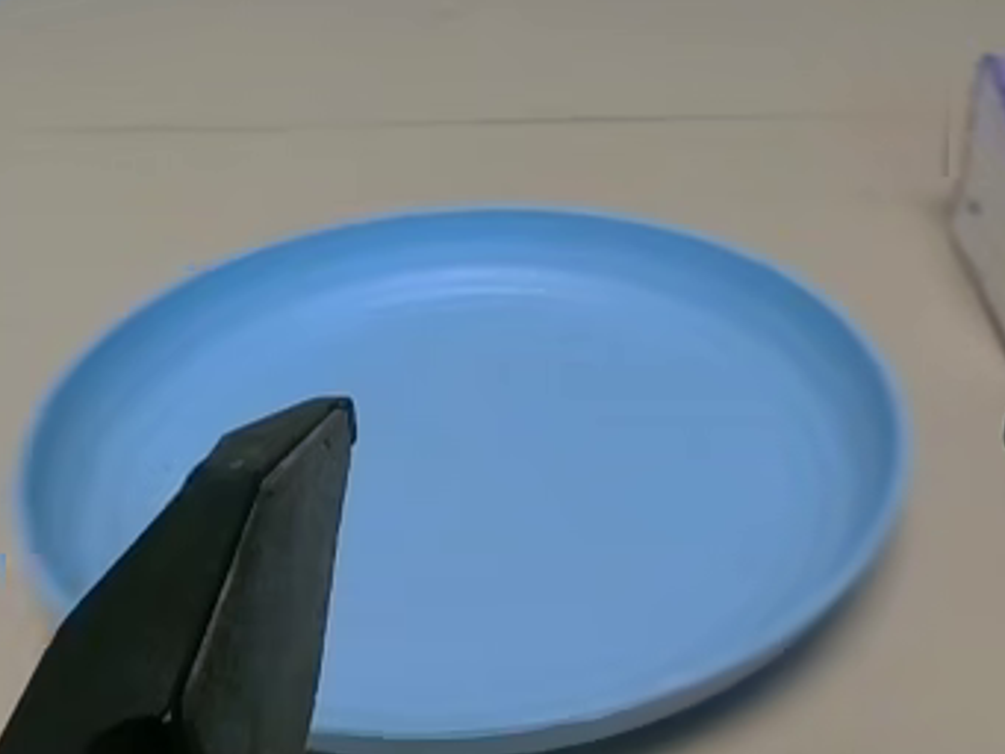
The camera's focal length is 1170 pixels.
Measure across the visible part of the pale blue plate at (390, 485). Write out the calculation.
Real size ≈ 17.6 cm
Edge pixels: (19, 485), (906, 485)
Size in the image = 906 − 19 = 887 px
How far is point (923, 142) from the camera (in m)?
0.443
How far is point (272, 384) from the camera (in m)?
0.291
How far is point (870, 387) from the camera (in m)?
0.261
